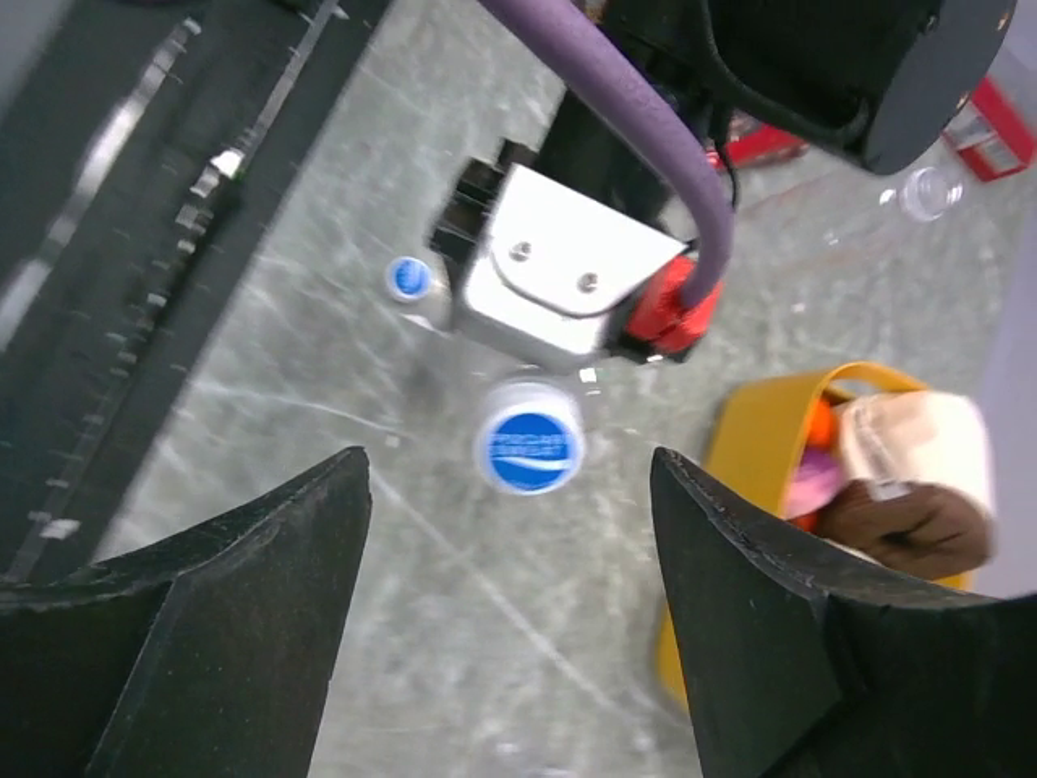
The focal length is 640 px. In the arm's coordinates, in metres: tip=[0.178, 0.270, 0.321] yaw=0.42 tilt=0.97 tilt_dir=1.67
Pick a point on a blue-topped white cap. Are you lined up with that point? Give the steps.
Blue-topped white cap: at (530, 444)
Going straight down, the gripper lands at: (469, 454)
Offset right in the image ≈ 0.016 m
Offset up in the image ≈ 0.003 m
Image right, in the arm's axes = (cos(yaw), sin(yaw)) = (cos(0.42), sin(0.42)) = (0.913, 0.408)
Image up, in the arm's axes = (-sin(yaw), cos(yaw)) = (-0.408, 0.913)
Move = offset right × image right + offset up × image up = 0.016 × (0.913, 0.408) + 0.003 × (-0.408, 0.913) = (0.013, 0.009) m
Target = tip + move = (0.178, 0.270) + (0.013, 0.009) = (0.191, 0.279) m
Distance to move = √(0.013² + 0.009²) = 0.016 m
Lined up (within 0.02 m)? 0.016 < 0.02, so yes
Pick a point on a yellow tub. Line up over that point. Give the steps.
Yellow tub: at (765, 420)
Going straight down, the gripper lands at: (469, 454)
Offset right in the image ≈ 0.308 m
Offset up in the image ≈ -0.001 m
Image right, in the arm's axes = (cos(yaw), sin(yaw)) = (cos(0.42), sin(0.42)) = (0.913, 0.408)
Image up, in the arm's axes = (-sin(yaw), cos(yaw)) = (-0.408, 0.913)
Move = offset right × image right + offset up × image up = 0.308 × (0.913, 0.408) + (-0.001) × (-0.408, 0.913) = (0.282, 0.125) m
Target = tip + move = (0.178, 0.270) + (0.282, 0.125) = (0.460, 0.395) m
Distance to move = √(0.282² + 0.125²) = 0.308 m
Lined up to begin with (within 0.02 m)? 0.308 ≥ 0.02, so no
